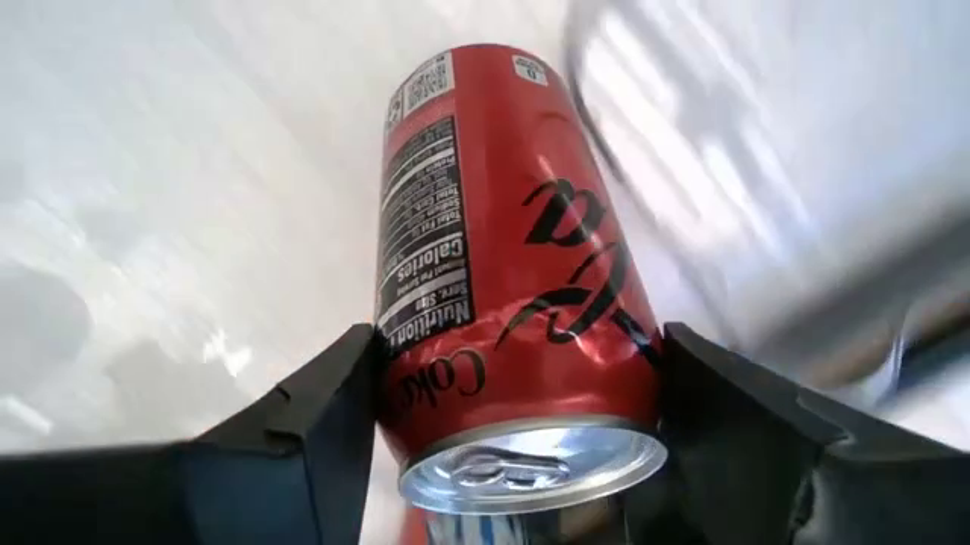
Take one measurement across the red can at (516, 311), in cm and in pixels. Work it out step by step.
Physical size ≈ 12.4 cm
Edge pixels: (502, 46), (527, 511)
Apparent size = sqrt((527 - 502)^2 + (511 - 46)^2) = 466 px
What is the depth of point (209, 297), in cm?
29.5
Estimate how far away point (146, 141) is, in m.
0.267
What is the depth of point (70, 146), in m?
0.269
